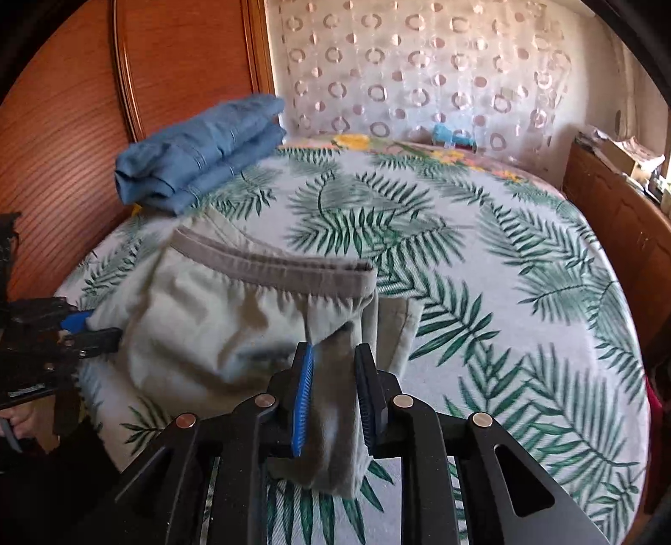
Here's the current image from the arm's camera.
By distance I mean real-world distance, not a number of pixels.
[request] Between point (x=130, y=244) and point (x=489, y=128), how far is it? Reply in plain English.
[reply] Somewhere around 227.8 centimeters.
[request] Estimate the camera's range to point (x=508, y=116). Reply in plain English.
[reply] Point (x=508, y=116) sits about 155.2 centimeters away.
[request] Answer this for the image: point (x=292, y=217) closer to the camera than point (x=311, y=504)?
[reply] No
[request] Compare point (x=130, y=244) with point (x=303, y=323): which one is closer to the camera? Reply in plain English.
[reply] Point (x=303, y=323) is nearer the lens.
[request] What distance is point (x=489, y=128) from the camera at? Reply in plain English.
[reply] 169.7 centimeters.
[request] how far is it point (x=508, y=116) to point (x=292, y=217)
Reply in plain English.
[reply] Best guess: 214.8 centimeters.
